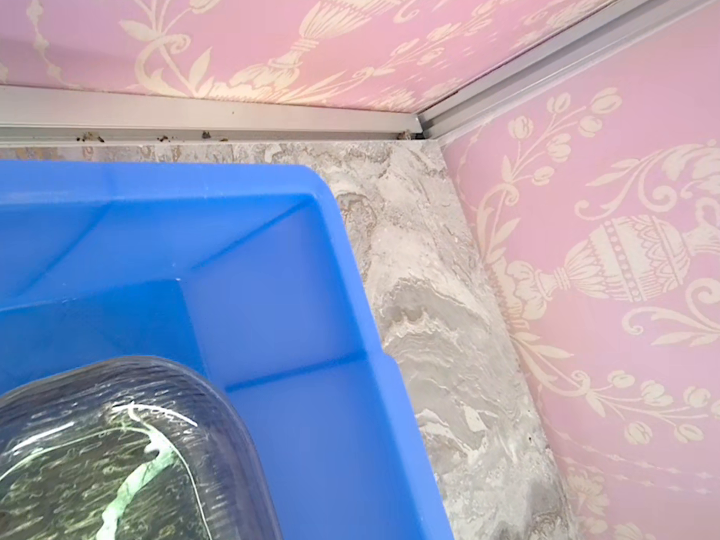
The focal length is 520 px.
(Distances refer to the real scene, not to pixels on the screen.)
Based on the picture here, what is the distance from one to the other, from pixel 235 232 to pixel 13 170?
11.0 cm

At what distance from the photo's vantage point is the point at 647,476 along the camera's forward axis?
0.631 metres

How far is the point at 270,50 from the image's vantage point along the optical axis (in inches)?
12.98

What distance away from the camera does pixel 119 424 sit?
0.182 meters

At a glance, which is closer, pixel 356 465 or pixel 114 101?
pixel 356 465

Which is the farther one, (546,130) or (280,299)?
(546,130)

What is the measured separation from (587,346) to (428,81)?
31.6 cm

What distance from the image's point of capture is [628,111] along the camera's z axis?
23.26 inches

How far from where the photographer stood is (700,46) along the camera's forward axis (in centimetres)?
56.1

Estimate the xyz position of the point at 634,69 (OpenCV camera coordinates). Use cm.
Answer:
(24.5, -17.6, 58.3)

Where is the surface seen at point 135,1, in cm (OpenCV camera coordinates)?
(-10.2, -11.6, 22.3)

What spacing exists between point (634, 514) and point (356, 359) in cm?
55.8

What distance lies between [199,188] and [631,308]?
556 millimetres

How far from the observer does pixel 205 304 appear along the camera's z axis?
9.56 inches

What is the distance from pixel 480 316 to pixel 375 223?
0.173 m

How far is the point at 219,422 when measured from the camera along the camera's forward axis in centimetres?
21.3

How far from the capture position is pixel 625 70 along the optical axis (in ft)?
1.923

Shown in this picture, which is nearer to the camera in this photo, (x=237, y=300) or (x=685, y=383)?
(x=237, y=300)

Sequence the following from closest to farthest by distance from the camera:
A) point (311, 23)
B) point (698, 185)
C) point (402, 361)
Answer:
point (311, 23)
point (402, 361)
point (698, 185)

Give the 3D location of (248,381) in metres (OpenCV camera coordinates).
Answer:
(-0.051, 0.047, 0.230)

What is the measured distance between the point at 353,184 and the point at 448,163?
0.861 ft

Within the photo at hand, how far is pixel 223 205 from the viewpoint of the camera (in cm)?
17.5

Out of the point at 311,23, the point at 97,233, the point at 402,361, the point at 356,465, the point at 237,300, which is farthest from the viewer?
the point at 402,361
